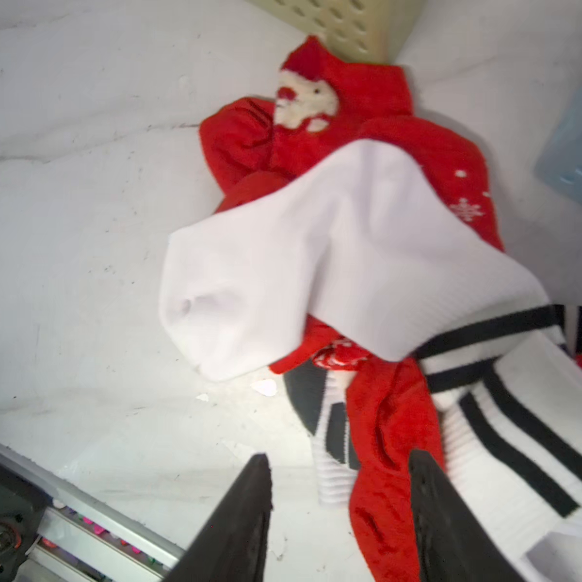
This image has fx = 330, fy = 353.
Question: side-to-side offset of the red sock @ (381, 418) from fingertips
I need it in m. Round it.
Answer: Right by 0.02 metres

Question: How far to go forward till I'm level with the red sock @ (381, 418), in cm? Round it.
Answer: 6 centimetres

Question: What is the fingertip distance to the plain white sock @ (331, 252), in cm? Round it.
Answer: 9 centimetres

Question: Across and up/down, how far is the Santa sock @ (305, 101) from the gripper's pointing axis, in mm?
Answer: Left by 21 millimetres, up by 92 millimetres

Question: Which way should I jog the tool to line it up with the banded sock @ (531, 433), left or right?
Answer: Right

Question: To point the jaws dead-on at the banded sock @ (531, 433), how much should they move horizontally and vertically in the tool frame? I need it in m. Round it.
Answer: Right by 0.09 metres, down by 0.04 metres

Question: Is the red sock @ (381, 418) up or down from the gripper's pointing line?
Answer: Down

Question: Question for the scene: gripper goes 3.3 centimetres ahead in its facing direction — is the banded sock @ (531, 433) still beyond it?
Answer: Yep

